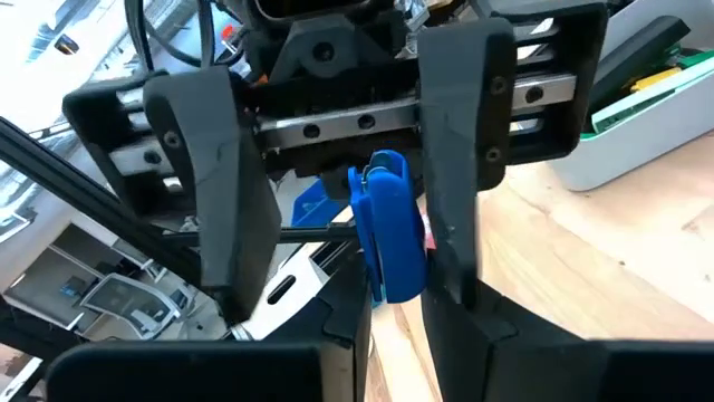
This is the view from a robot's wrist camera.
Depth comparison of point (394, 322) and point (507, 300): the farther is point (394, 322).
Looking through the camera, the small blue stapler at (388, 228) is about 8.6 cm away.
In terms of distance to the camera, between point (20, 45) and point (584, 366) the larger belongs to point (20, 45).
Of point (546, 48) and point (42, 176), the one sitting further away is point (42, 176).
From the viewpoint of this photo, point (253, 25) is 13.8 cm away.
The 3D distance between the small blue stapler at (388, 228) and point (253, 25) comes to 10.2 cm.
